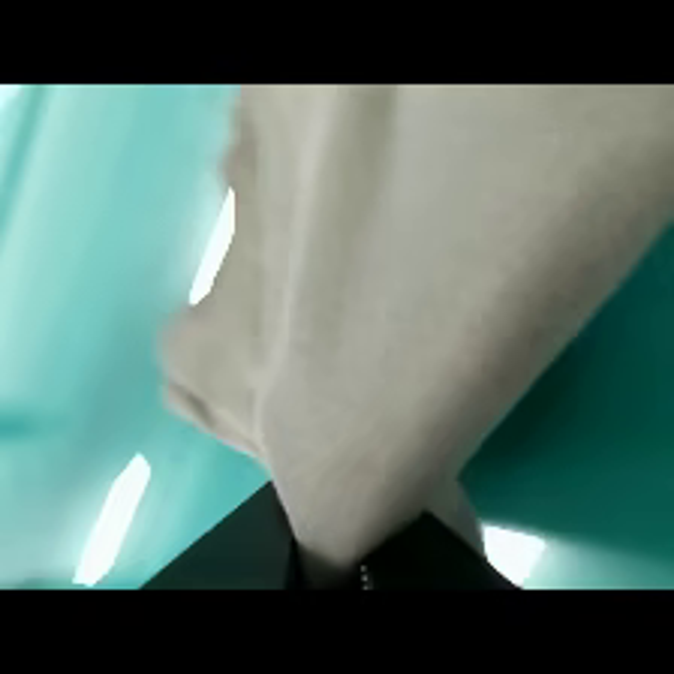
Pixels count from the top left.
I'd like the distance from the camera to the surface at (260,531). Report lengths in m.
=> 0.124
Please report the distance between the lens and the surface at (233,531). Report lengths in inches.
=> 4.9
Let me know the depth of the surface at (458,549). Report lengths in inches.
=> 4.7
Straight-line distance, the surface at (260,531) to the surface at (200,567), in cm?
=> 1.5
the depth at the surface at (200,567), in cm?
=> 11.3
